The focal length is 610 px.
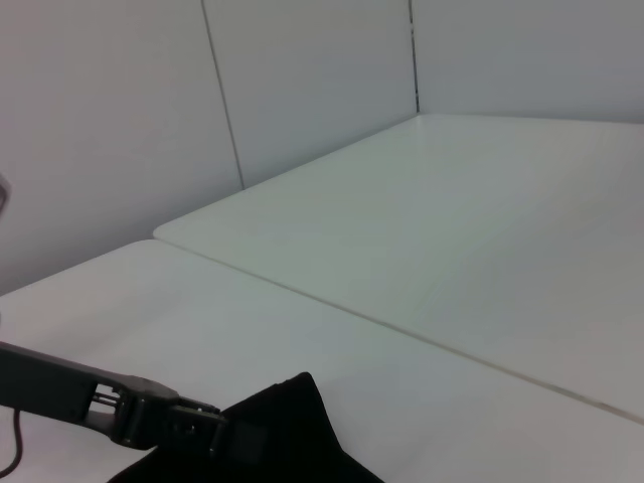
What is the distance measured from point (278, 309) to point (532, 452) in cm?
26.1

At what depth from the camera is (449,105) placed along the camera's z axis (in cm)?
106.8

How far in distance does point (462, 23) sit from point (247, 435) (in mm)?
816

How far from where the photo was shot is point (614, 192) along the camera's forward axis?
0.670 m

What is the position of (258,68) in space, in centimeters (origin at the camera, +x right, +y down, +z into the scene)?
(-10.0, -25.0, 87.7)

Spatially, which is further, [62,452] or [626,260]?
[626,260]

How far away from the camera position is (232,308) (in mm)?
562

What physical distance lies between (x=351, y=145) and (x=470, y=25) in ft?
0.864

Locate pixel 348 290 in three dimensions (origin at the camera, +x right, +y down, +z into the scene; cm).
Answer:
(1.9, 4.3, 56.0)

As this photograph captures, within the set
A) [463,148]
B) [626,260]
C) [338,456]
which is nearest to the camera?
[338,456]

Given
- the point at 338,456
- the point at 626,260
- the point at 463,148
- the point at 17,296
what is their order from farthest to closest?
1. the point at 463,148
2. the point at 17,296
3. the point at 626,260
4. the point at 338,456

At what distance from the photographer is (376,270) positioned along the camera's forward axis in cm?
58.7

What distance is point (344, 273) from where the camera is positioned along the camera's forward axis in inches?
23.36

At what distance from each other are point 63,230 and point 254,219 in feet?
0.769

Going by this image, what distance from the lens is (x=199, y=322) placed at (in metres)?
0.548

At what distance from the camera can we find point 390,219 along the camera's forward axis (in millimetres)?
698

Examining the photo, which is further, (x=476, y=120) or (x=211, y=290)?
(x=476, y=120)

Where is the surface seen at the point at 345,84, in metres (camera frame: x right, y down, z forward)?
(0.029, -0.258, 0.992)

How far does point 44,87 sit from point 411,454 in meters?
0.589

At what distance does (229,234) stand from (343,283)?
0.697 feet

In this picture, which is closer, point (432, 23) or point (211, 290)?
point (211, 290)

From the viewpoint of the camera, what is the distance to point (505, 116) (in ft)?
3.307

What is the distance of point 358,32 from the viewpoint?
97.9cm
